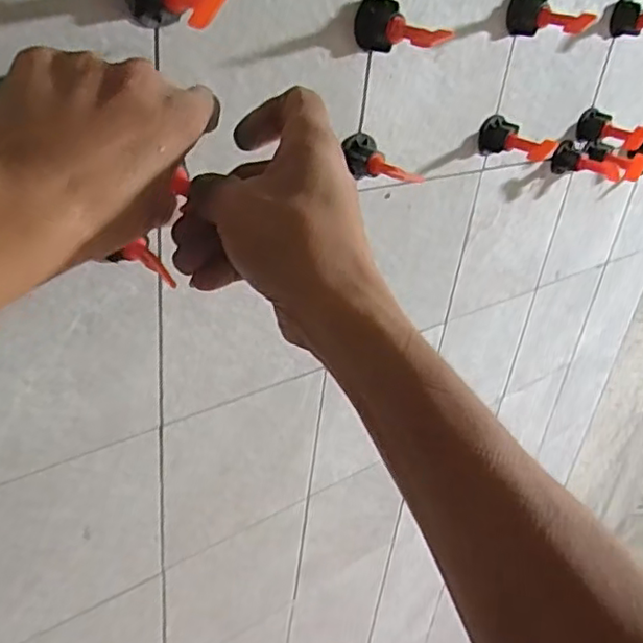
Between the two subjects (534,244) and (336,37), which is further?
(534,244)

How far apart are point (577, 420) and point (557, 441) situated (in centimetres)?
5.2

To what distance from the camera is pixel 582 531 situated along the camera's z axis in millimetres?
241

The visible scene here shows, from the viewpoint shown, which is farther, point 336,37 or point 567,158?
point 567,158

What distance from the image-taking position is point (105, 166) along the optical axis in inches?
10.08

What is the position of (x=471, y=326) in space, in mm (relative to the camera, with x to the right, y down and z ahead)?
(154, 5, 673)

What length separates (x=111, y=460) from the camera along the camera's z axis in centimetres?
43.8

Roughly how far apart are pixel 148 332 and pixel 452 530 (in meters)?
0.234

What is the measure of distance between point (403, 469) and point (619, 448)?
1249 millimetres

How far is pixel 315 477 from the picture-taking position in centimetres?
60.8

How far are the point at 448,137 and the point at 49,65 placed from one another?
0.328m

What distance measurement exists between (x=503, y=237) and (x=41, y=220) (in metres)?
0.486

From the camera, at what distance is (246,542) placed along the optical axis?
588 mm

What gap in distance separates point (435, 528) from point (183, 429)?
0.252 meters

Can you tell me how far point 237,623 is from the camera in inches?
25.44

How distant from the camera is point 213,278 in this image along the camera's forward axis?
0.319 meters

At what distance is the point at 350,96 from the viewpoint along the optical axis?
429mm

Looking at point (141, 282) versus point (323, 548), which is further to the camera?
point (323, 548)

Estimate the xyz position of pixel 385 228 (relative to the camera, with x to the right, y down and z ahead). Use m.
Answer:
(0.051, -0.074, 0.515)

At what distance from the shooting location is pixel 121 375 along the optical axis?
41.2 centimetres

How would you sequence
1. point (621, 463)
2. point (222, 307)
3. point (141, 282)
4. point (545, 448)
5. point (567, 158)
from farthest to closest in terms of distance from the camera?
point (621, 463), point (545, 448), point (567, 158), point (222, 307), point (141, 282)

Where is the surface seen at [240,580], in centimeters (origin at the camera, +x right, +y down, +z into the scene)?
(-7.6, 24.3, 61.2)

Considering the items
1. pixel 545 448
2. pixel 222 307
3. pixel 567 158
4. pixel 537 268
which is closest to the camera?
pixel 222 307
